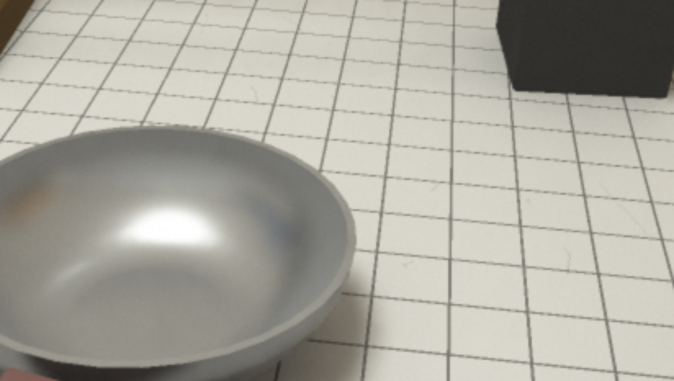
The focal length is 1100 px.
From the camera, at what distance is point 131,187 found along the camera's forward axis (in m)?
0.444

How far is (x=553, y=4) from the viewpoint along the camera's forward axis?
0.555m

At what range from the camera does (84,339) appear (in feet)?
1.279

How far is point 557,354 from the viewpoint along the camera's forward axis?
40.3cm

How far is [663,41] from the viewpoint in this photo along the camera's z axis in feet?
1.855

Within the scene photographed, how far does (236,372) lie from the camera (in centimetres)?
33.7

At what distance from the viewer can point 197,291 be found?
1.366 ft
